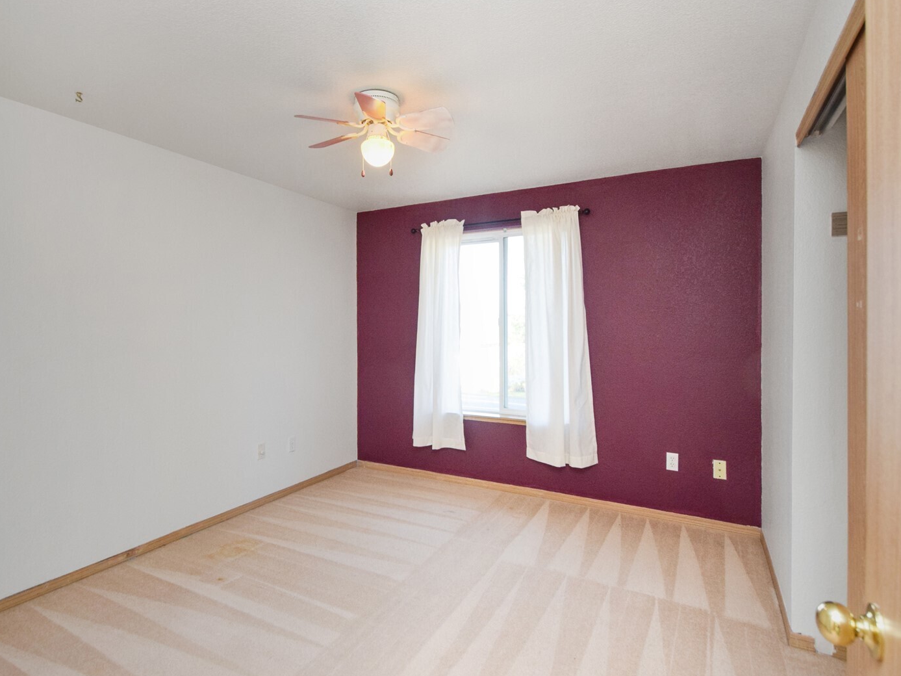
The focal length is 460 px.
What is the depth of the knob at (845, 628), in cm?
61.6
